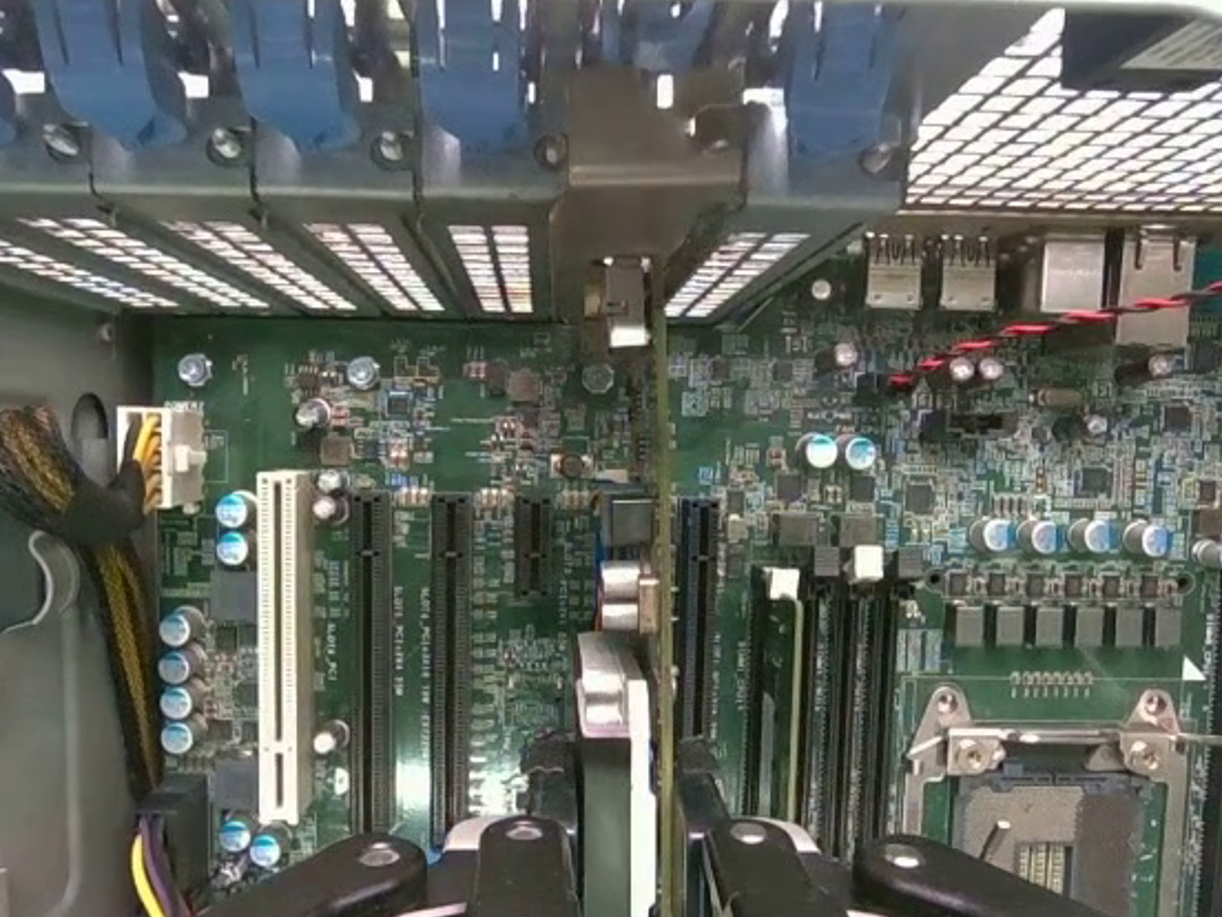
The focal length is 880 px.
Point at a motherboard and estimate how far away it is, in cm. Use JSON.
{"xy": [946, 583], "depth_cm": 22.5}
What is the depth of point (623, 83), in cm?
10.6
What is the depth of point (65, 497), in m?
0.153
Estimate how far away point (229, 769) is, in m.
0.220
